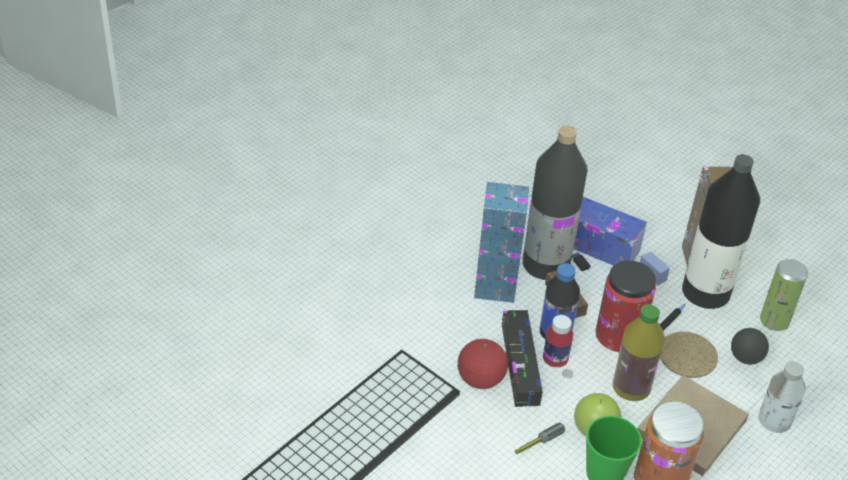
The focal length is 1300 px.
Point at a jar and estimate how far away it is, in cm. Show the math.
Pixel: (623, 300)
Edge pixels: (614, 351), (636, 261)
Span in pixels = sqrt((636 - 614)**2 + (351 - 261)**2) = 93 px
Actual span ~ 16.4 cm
Depth = focal length * actual span / span in pixels = 1300 * 16.4 / 93 = 229.2 cm
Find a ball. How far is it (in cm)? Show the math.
Pixel: (749, 346)
Edge pixels: (731, 346), (768, 346)
Span in pixels = 768 - 731 = 37 px
Actual span ~ 6.0 cm
Depth = focal length * actual span / span in pixels = 1300 * 6.0 / 37 = 210.8 cm
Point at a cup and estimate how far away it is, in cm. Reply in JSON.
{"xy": [611, 444], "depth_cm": 203.5}
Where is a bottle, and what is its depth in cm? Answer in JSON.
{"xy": [558, 342], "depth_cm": 214.5}
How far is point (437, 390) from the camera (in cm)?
212.0
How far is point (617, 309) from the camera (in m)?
2.145
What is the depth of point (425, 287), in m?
2.307
